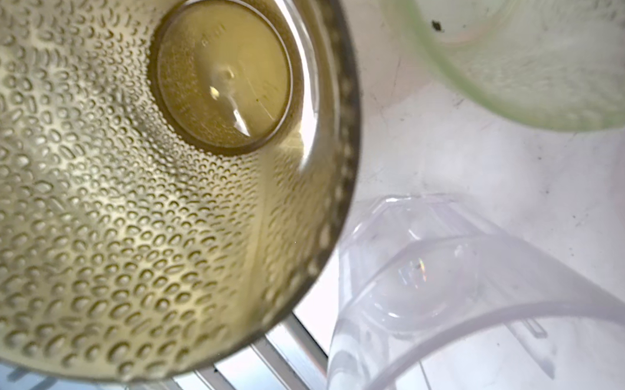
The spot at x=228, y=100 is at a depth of 0.14 m.
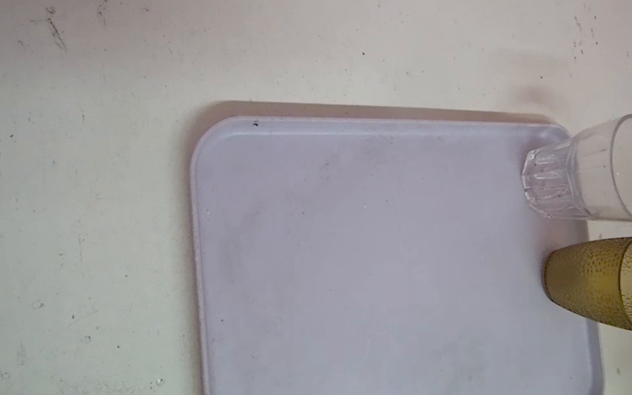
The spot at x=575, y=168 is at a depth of 0.34 m.
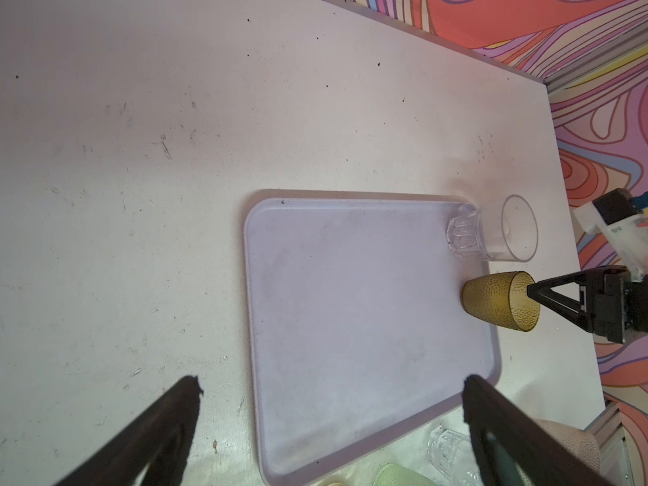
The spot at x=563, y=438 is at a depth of 0.32 m.
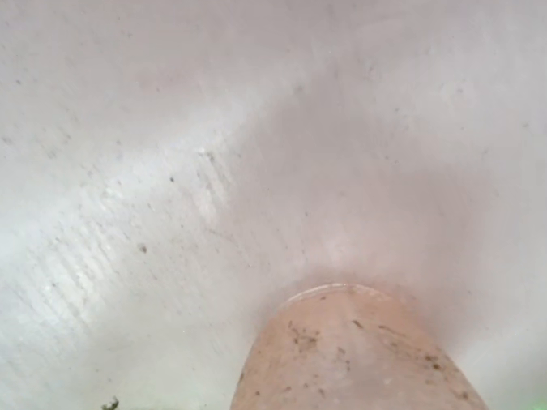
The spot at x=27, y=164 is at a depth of 0.13 m.
